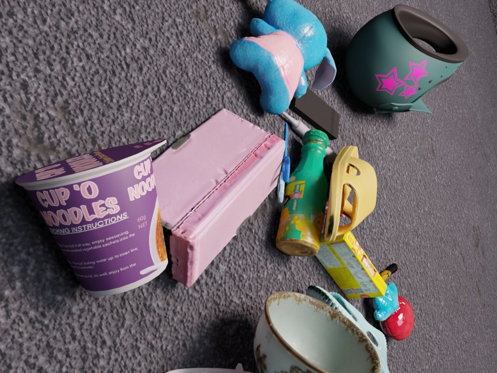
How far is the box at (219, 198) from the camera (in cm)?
62.1
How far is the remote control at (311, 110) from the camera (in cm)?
87.6
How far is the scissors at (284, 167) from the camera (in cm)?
73.5
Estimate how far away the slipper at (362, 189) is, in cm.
79.6
